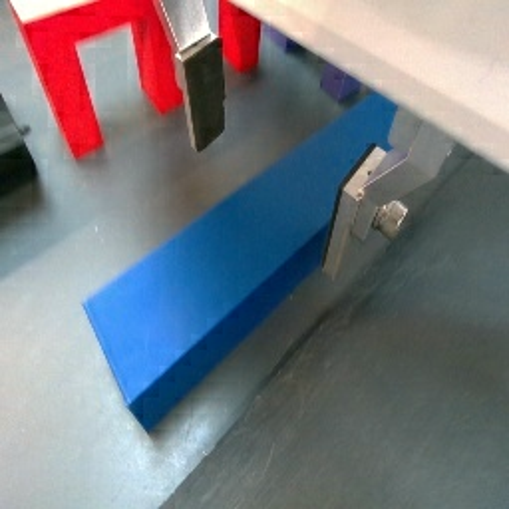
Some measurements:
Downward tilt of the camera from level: 56 deg
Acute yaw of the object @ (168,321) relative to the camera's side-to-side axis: 40 deg
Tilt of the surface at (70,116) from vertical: 1 deg
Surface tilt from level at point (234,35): 87 deg
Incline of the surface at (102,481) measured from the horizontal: 0 deg
